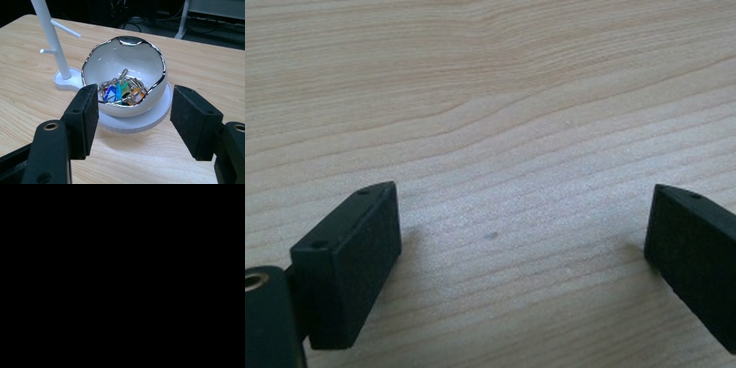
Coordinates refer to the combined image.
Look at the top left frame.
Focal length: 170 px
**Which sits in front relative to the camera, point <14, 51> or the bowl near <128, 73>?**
bowl near <128, 73>

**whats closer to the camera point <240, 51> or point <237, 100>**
point <237, 100>

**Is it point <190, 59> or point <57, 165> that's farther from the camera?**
point <190, 59>

